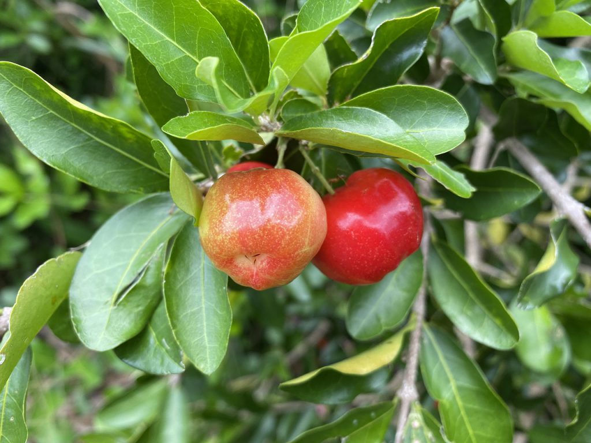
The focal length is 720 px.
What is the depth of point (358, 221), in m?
0.136
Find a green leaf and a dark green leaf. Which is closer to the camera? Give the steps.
Green leaf: at (388, 124), depth: about 12.1 cm
Dark green leaf: at (123, 273), depth: about 14.2 cm
Depths: 12.1 < 14.2
Closer to the camera: green leaf
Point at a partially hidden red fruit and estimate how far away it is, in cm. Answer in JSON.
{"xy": [262, 225], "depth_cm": 12.1}
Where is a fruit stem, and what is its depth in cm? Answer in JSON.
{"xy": [316, 171], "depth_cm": 13.9}
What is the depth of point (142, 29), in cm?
12.1
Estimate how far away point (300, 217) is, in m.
0.123
